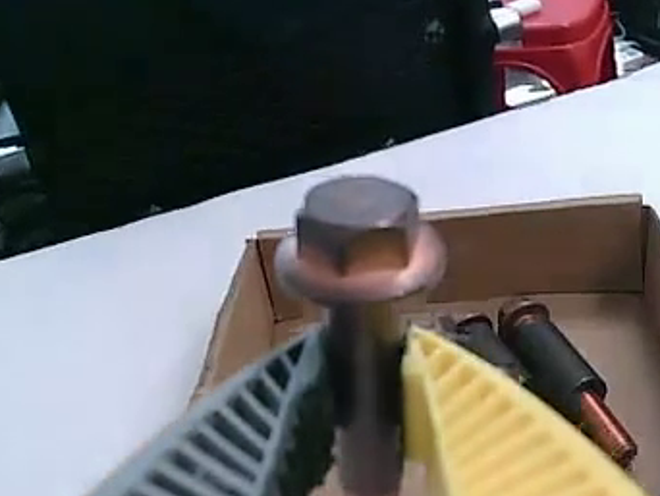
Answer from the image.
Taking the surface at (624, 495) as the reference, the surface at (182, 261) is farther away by 0.307 m.
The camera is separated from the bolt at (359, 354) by 0.120 m.
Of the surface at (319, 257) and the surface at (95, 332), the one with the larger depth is the surface at (95, 332).
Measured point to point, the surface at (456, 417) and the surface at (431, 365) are 0.009 m apart.
